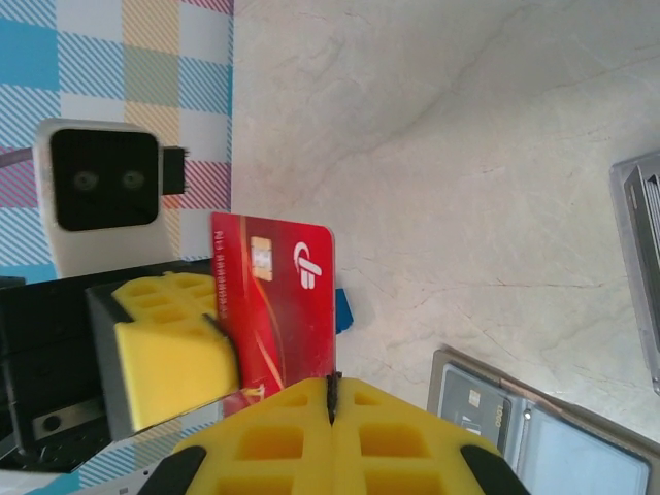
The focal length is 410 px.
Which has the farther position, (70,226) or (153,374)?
(70,226)

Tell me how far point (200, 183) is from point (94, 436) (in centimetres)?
62.3

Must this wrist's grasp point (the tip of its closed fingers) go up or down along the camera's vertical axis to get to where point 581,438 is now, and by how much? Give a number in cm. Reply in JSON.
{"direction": "down", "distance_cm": 7.4}

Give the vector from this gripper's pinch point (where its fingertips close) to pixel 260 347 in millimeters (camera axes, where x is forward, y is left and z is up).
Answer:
(19, 19, 8)

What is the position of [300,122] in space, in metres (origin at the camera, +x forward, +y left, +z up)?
(0.501, 0.030, 0.157)

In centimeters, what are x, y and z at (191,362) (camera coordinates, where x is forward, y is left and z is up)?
(12.2, 4.0, -3.4)

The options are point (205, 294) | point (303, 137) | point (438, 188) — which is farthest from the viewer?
point (303, 137)

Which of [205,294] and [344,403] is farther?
[205,294]

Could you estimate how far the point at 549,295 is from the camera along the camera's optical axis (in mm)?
253

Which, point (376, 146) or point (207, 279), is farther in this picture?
point (376, 146)

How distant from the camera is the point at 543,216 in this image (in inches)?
9.97

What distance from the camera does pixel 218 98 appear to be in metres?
0.737

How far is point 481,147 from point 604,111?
8.0 cm

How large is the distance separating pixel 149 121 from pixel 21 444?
2.078ft

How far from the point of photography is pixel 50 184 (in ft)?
0.515

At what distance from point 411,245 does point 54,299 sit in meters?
0.268

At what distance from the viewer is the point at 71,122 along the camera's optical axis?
16.0cm

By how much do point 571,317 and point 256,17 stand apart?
58.2 cm

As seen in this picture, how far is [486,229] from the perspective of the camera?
0.948 ft

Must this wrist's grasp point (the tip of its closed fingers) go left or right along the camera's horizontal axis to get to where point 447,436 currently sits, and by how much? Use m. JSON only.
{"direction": "right", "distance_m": 0.018}

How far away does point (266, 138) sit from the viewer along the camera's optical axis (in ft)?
1.916

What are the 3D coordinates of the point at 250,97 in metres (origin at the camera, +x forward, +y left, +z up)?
(0.628, 0.117, 0.236)

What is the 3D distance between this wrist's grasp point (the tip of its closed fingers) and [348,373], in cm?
36.1

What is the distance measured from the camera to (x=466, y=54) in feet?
0.968

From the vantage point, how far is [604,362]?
228 mm

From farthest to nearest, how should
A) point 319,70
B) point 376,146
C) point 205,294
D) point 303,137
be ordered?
point 303,137 > point 319,70 > point 376,146 > point 205,294

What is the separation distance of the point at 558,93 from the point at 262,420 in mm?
260
